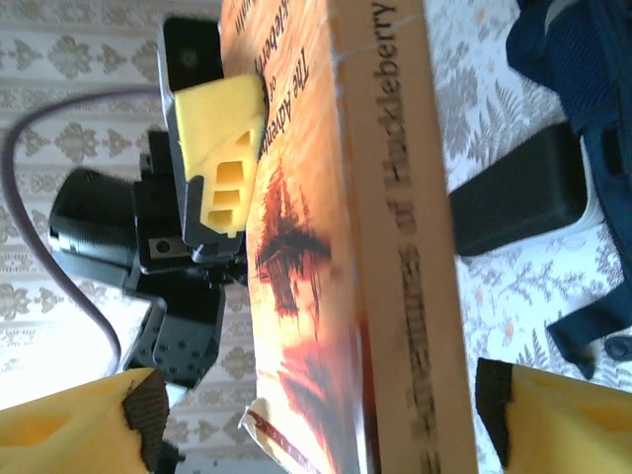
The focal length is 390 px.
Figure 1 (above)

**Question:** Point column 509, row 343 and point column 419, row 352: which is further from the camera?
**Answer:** point column 509, row 343

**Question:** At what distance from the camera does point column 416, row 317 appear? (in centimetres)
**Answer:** 6

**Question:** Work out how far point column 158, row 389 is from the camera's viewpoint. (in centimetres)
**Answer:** 9

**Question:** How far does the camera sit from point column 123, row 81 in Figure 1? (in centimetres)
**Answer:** 66

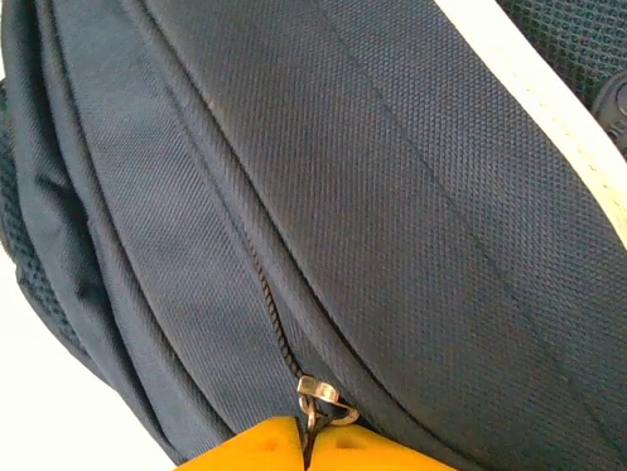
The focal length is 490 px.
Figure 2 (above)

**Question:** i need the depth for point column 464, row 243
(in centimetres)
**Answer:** 10

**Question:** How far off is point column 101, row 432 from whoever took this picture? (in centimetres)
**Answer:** 25

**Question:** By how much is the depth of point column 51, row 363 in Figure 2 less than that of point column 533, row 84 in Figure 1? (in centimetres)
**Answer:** 8

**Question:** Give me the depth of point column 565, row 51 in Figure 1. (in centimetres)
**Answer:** 23

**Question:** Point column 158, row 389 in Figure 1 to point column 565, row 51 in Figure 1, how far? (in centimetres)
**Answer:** 28

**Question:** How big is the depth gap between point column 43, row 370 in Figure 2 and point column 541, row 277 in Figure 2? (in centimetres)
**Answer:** 15

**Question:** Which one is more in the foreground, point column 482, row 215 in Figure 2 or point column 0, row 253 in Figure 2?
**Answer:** point column 482, row 215 in Figure 2

